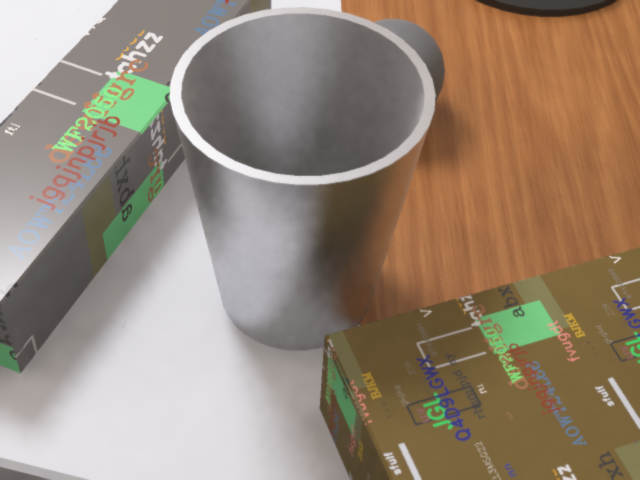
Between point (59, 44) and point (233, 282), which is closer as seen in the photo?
point (233, 282)

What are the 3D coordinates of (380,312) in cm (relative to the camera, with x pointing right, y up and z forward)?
(2.0, -2.4, 36.7)

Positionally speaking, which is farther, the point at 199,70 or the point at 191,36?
the point at 191,36

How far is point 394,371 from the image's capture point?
303 millimetres

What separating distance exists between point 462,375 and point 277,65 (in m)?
0.111

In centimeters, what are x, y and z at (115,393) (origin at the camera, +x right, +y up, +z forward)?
(-6.4, -4.8, 34.3)

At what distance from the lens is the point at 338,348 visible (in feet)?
1.010

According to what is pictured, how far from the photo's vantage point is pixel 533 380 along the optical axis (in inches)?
11.93

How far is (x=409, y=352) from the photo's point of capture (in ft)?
1.010

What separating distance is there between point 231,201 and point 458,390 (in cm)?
8.0

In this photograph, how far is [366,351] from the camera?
30.7 centimetres

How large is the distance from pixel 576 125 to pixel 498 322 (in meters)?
0.143

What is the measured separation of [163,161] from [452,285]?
4.39 inches

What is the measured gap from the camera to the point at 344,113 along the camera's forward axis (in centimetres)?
34.7

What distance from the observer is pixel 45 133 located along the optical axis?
0.366 meters

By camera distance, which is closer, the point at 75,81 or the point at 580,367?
the point at 580,367

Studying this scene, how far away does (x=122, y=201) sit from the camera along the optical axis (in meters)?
0.372
